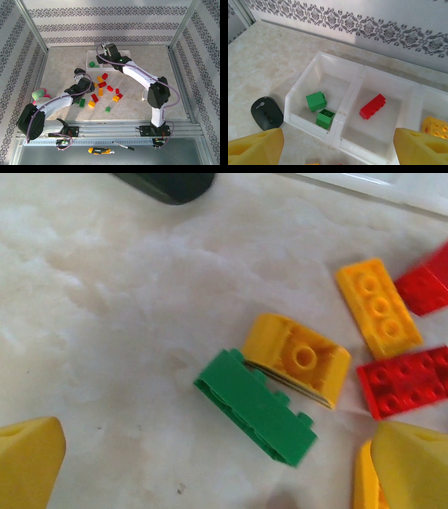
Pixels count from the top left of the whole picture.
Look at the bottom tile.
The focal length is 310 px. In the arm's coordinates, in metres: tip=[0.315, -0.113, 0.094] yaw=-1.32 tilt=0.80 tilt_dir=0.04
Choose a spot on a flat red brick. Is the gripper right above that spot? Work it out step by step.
Flat red brick: pixel (411, 381)
Where the gripper would land: (185, 431)
Offset right in the picture ≈ 0.128 m
Offset up in the picture ≈ 0.028 m
Picture right, in the arm's axes = (cos(yaw), sin(yaw)) = (cos(-1.32), sin(-1.32)) = (0.248, -0.969)
Picture up, in the arm's axes = (-sin(yaw), cos(yaw)) = (0.969, 0.248)
Move = offset right × picture right + offset up × picture up = 0.128 × (0.248, -0.969) + 0.028 × (0.969, 0.248) = (0.059, -0.117) m
New position = tip + move = (0.315, -0.113) + (0.059, -0.117) = (0.374, -0.230) m
Length of the move = √(0.059² + (-0.117)²) = 0.131 m
Lined up (within 0.02 m)? 0.131 ≥ 0.02, so no
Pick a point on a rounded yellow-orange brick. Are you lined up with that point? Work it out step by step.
Rounded yellow-orange brick: pixel (299, 359)
Where the gripper would land: (185, 431)
Offset right in the picture ≈ 0.062 m
Offset up in the picture ≈ 0.039 m
Picture right, in the arm's axes = (cos(yaw), sin(yaw)) = (cos(-1.32), sin(-1.32)) = (0.248, -0.969)
Picture up, in the arm's axes = (-sin(yaw), cos(yaw)) = (0.969, 0.248)
Move = offset right × picture right + offset up × picture up = 0.062 × (0.248, -0.969) + 0.039 × (0.969, 0.248) = (0.053, -0.050) m
New position = tip + move = (0.315, -0.113) + (0.053, -0.050) = (0.368, -0.163) m
Length of the move = √(0.053² + (-0.050)²) = 0.073 m
Lined up (within 0.02 m)? 0.073 ≥ 0.02, so no
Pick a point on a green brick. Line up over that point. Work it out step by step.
Green brick: pixel (256, 407)
Where the gripper would land: (185, 431)
Offset right in the picture ≈ 0.030 m
Offset up in the picture ≈ 0.012 m
Picture right, in the arm's axes = (cos(yaw), sin(yaw)) = (cos(-1.32), sin(-1.32)) = (0.248, -0.969)
Picture up, in the arm's axes = (-sin(yaw), cos(yaw)) = (0.969, 0.248)
Move = offset right × picture right + offset up × picture up = 0.030 × (0.248, -0.969) + 0.012 × (0.969, 0.248) = (0.019, -0.026) m
New position = tip + move = (0.315, -0.113) + (0.019, -0.026) = (0.334, -0.139) m
Length of the move = √(0.019² + (-0.026)²) = 0.032 m
Lined up to begin with (within 0.02 m)? 0.032 ≥ 0.02, so no
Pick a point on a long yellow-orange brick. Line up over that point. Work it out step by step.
Long yellow-orange brick: pixel (378, 308)
Where the gripper would land: (185, 431)
Offset right in the picture ≈ 0.124 m
Offset up in the picture ≈ 0.078 m
Picture right, in the arm's axes = (cos(yaw), sin(yaw)) = (cos(-1.32), sin(-1.32)) = (0.248, -0.969)
Picture up, in the arm's axes = (-sin(yaw), cos(yaw)) = (0.969, 0.248)
Move = offset right × picture right + offset up × picture up = 0.124 × (0.248, -0.969) + 0.078 × (0.969, 0.248) = (0.106, -0.101) m
New position = tip + move = (0.315, -0.113) + (0.106, -0.101) = (0.421, -0.214) m
Length of the move = √(0.106² + (-0.101)²) = 0.146 m
Lined up to begin with (within 0.02 m)? 0.146 ≥ 0.02, so no
